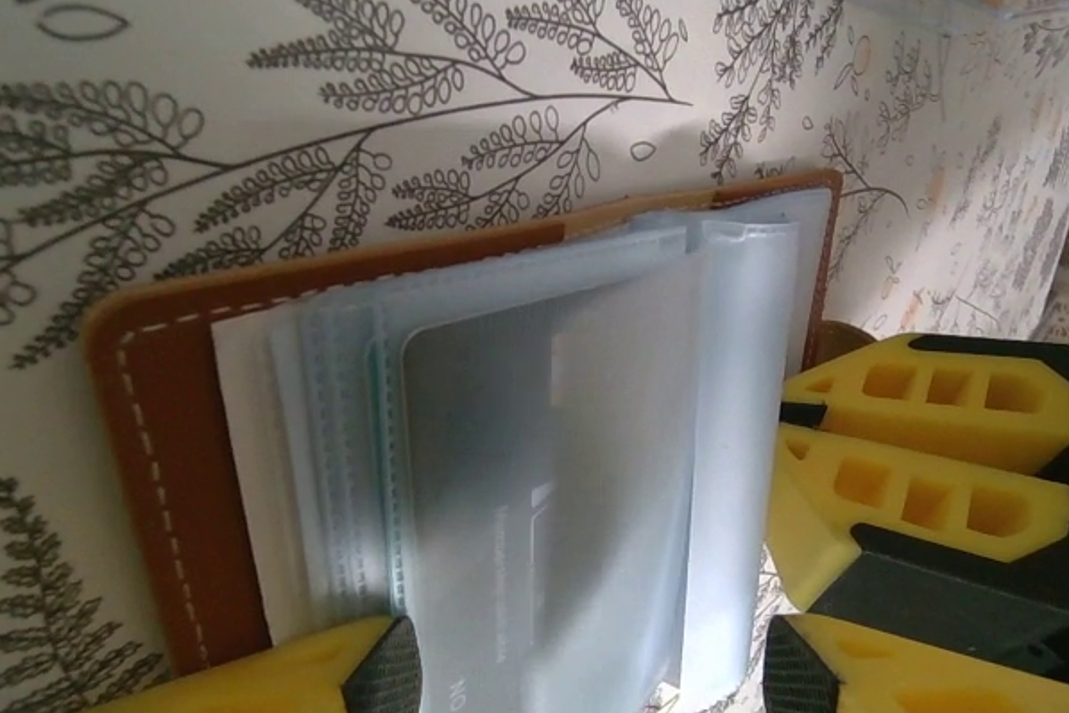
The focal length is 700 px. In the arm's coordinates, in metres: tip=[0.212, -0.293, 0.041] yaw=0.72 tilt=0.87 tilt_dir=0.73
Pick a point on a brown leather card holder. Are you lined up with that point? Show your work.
Brown leather card holder: pixel (153, 446)
Where the gripper would land, going straight down: (503, 591)
Offset right in the picture ≈ -0.036 m
Offset up in the picture ≈ 0.038 m
Picture right, in the arm's axes = (cos(yaw), sin(yaw)) = (cos(0.72), sin(0.72)) = (0.752, 0.659)
Picture up, in the arm's axes = (-sin(yaw), cos(yaw)) = (-0.659, 0.752)
Move = offset right × picture right + offset up × picture up = -0.036 × (0.752, 0.659) + 0.038 × (-0.659, 0.752) = (-0.052, 0.005) m
Target = tip + move = (0.212, -0.293) + (-0.052, 0.005) = (0.160, -0.288) m
Length of the move = √((-0.052)² + 0.005²) = 0.052 m
Lined up (within 0.02 m)? 0.052 ≥ 0.02, so no
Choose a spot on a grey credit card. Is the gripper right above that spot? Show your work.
Grey credit card: pixel (521, 481)
Where the gripper would land, going straight down: (503, 591)
Offset right in the picture ≈ 0.005 m
Offset up in the picture ≈ 0.017 m
Picture right, in the arm's axes = (cos(yaw), sin(yaw)) = (cos(0.72), sin(0.72)) = (0.752, 0.659)
Picture up, in the arm's axes = (-sin(yaw), cos(yaw)) = (-0.659, 0.752)
Move = offset right × picture right + offset up × picture up = 0.005 × (0.752, 0.659) + 0.017 × (-0.659, 0.752) = (-0.007, 0.016) m
Target = tip + move = (0.212, -0.293) + (-0.007, 0.016) = (0.205, -0.277) m
Length of the move = √((-0.007)² + 0.016²) = 0.017 m
Lined up (within 0.02 m)? 0.017 < 0.02, so yes
